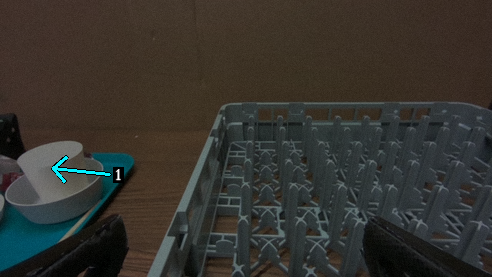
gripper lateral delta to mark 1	0.254 meters left
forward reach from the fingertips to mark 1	0.207 meters
